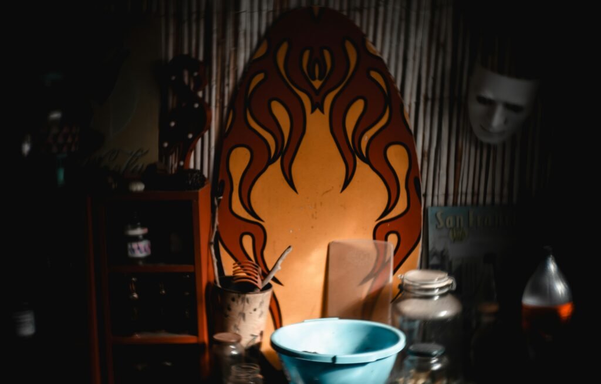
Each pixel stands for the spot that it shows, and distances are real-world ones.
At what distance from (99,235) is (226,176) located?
56 cm

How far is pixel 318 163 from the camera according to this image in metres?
2.36

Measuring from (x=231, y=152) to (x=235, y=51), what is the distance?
422 mm

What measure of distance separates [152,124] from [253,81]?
0.46 metres

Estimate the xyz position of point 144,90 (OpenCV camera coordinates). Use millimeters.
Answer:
(-649, -422, 2344)

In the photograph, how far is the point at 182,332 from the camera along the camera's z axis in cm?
220

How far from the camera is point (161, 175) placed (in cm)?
215

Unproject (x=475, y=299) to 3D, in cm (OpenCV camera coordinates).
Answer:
(73, 45, 236)

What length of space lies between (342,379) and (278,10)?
1.46m

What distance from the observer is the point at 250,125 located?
2.35 meters

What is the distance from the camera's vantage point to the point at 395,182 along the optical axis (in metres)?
2.37

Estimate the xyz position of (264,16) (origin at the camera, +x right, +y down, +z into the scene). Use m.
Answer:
(-0.15, -0.73, 2.33)

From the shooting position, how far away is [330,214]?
7.79ft

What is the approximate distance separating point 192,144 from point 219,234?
1.29ft

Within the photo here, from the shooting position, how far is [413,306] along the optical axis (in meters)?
2.18

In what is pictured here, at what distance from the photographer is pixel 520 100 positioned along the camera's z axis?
2.34 metres

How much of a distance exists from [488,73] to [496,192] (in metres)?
0.50

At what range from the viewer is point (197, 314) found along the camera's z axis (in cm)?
214
